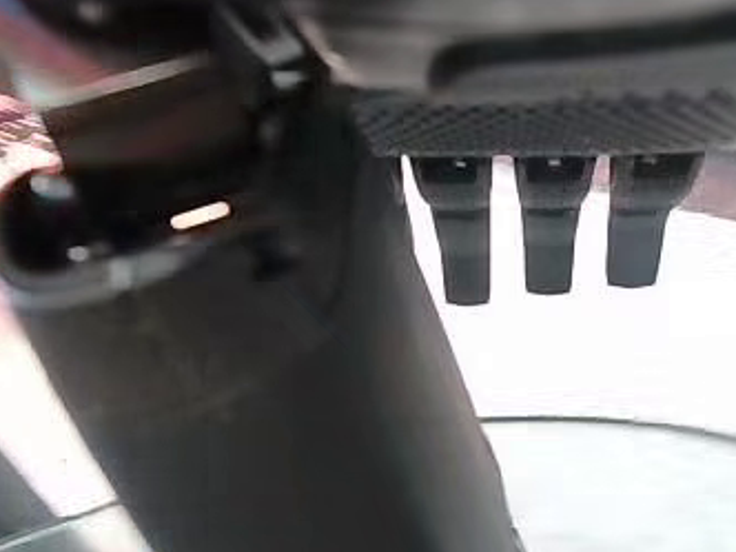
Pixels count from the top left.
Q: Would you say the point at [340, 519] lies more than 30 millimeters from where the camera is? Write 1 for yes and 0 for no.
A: 1
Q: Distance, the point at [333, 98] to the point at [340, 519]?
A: I'd say 43 millimeters.
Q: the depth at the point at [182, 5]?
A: Maybe 57 millimeters.
